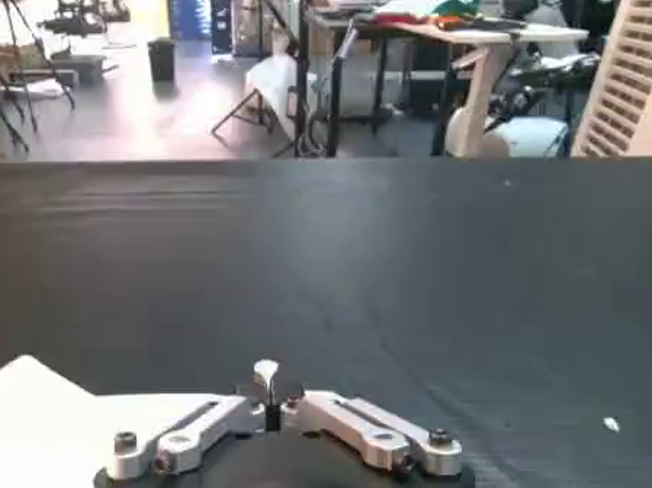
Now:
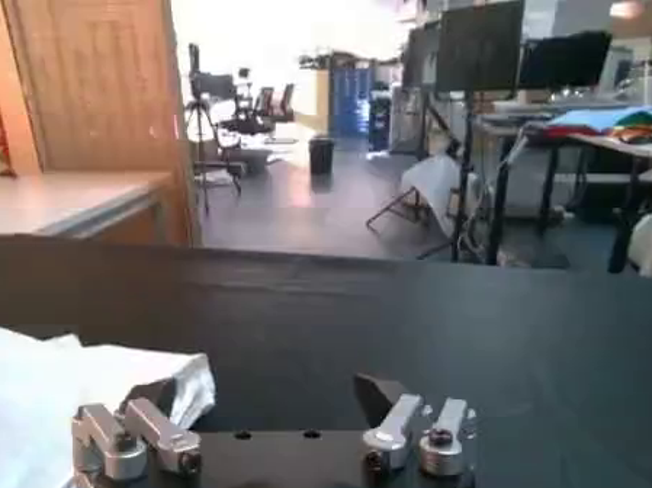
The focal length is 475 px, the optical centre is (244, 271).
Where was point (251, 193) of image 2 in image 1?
[88, 105]
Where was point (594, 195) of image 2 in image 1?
[418, 92]
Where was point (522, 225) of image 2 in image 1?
[357, 125]
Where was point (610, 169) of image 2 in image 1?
[430, 66]
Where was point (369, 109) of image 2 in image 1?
[210, 7]
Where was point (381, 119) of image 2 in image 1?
[222, 18]
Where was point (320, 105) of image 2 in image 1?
[158, 2]
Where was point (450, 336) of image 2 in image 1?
[244, 246]
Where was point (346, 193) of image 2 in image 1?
[191, 101]
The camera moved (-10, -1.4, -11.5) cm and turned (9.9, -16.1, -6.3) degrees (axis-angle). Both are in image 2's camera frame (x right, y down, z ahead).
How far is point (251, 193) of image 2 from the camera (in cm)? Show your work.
Same point in image 1: (88, 105)
Lens distortion: small
With the camera's turn undone = (88, 105) rotated by (-9.9, 16.1, 6.3) degrees = (243, 191)
Shift in x = 243 - 251 = -8 px, too small to triangulate
Depth: about 464.7 cm
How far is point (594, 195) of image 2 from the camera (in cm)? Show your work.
Same point in image 1: (418, 92)
Lens distortion: small
With the camera's turn undone = (418, 92) rotated by (-9.9, 16.1, 6.3) degrees = (595, 190)
Shift in y = 190 - 195 = -5 px, too small to triangulate
Depth: about 337.6 cm
